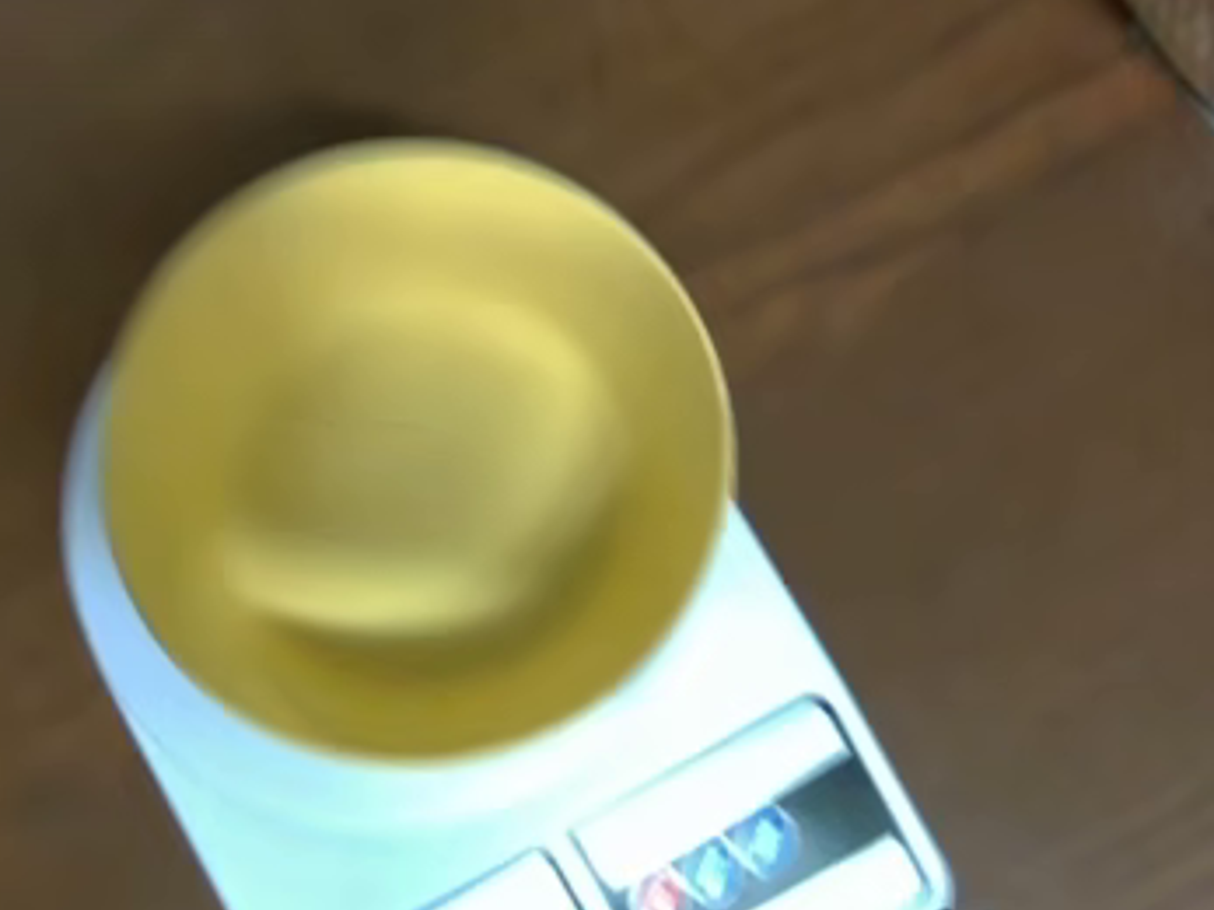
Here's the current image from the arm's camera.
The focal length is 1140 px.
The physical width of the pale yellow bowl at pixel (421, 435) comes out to 12 centimetres.
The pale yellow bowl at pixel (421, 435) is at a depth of 25 centimetres.
